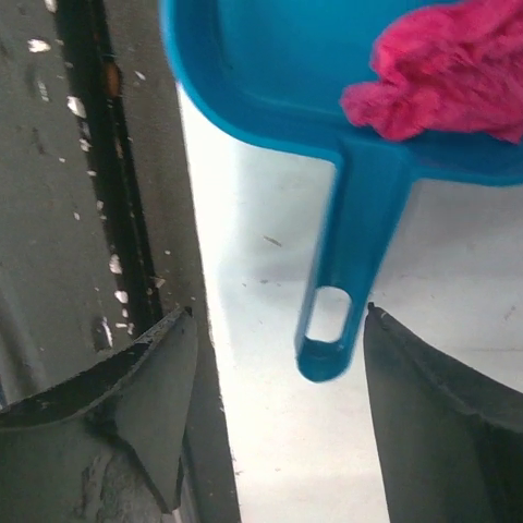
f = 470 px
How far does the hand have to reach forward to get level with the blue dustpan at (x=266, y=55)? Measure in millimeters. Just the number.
46

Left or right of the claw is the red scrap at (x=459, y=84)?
right

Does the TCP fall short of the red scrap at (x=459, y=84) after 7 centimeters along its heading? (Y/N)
N

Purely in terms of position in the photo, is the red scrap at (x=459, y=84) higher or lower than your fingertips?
higher

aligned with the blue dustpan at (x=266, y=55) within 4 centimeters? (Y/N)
N

